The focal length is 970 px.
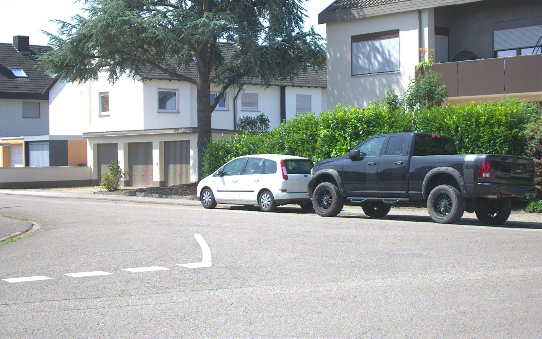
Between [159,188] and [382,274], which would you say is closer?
[382,274]

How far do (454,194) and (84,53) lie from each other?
19733 mm

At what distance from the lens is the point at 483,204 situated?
855 inches

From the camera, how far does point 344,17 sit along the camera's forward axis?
3683 centimetres

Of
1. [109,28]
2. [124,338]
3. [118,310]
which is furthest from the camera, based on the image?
[109,28]

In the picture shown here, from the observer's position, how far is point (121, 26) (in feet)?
112

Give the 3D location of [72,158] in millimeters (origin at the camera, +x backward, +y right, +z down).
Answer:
(-53013, -10794, -428)

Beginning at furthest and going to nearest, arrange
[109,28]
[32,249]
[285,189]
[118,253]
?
[109,28]
[285,189]
[32,249]
[118,253]

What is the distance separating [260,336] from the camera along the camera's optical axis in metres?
7.42

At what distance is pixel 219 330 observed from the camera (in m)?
7.79

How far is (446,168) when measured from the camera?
21114 millimetres

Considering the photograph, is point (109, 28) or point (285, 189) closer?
point (285, 189)

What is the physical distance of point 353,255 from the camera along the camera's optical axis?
45.0 ft

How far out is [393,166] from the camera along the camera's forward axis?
73.7 feet

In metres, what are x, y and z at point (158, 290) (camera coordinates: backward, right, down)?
(-10.32, -1.18, 1.32)

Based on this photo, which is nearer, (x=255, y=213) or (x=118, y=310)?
(x=118, y=310)

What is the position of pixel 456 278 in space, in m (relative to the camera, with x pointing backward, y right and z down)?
(-11.10, 2.15, 1.28)

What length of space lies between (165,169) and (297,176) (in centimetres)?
1940

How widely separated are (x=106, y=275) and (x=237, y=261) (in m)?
2.04

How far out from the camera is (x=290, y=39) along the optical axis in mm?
42266

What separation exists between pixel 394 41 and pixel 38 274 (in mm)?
25029

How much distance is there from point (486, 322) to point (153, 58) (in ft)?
105

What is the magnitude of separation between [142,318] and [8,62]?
70.5 meters
